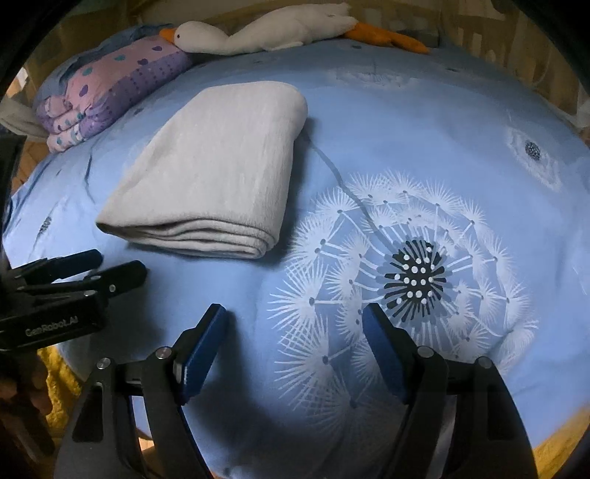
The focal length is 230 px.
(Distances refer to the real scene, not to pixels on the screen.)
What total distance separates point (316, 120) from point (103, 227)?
0.768 ft

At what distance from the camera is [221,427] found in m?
0.084

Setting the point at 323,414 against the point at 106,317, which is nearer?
the point at 323,414

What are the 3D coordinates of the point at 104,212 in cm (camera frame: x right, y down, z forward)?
(-14.9, -2.6, 13.2)

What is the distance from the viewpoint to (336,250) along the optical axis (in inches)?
5.29

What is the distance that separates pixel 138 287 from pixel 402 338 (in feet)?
0.564

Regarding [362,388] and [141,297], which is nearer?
[362,388]

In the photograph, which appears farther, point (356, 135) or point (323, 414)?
point (356, 135)

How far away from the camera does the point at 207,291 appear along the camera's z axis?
0.431 feet

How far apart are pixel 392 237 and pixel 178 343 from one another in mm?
130

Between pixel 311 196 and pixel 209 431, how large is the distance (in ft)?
0.540

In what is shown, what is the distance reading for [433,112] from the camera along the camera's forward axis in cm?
21.9

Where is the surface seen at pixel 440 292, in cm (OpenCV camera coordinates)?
(8.4, 2.7, 10.8)

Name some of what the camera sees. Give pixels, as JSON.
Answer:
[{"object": "yellow cover", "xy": [59, 372]}]

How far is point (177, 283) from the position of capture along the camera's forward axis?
13.8 centimetres

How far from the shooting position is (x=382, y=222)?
14.1 centimetres

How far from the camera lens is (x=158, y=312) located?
0.128m

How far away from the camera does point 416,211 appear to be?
0.141 metres
